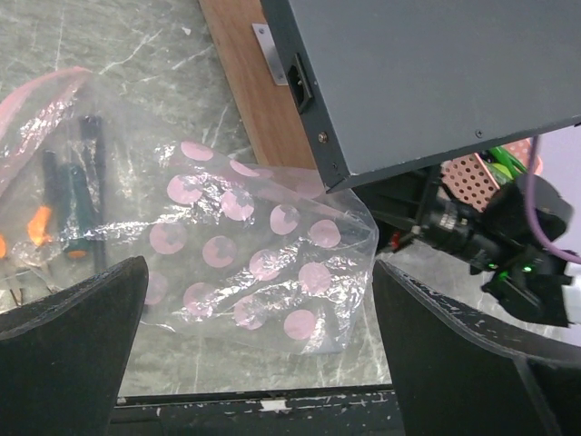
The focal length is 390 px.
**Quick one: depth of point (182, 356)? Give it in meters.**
approximately 0.372 m

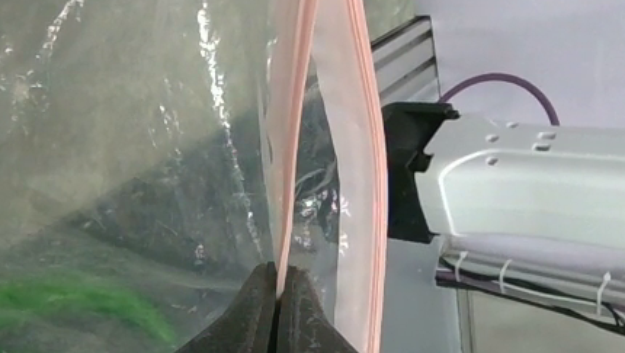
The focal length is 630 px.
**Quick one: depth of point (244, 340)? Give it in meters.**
approximately 0.095 m

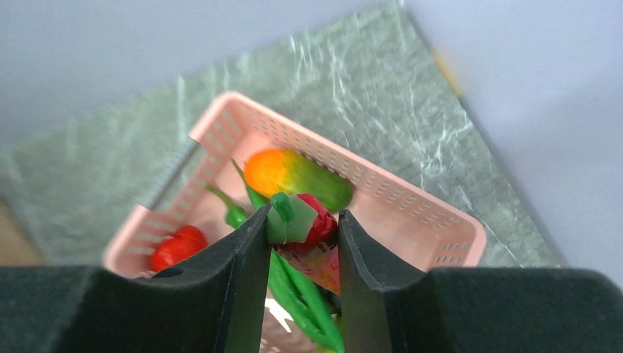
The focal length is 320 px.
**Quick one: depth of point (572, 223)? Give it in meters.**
approximately 0.336 m

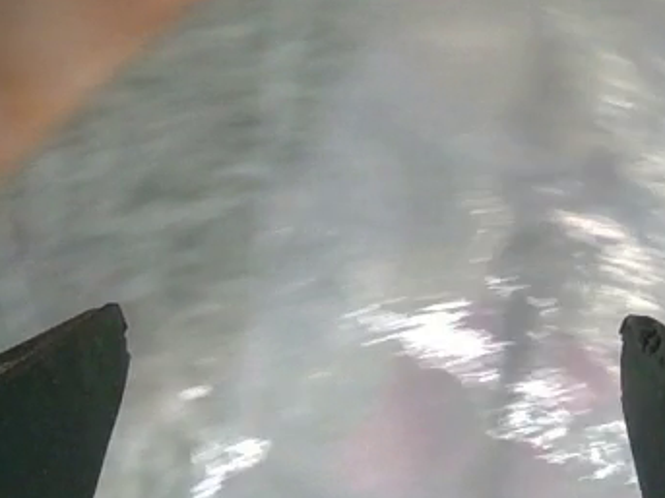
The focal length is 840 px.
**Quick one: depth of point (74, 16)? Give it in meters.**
approximately 0.303 m

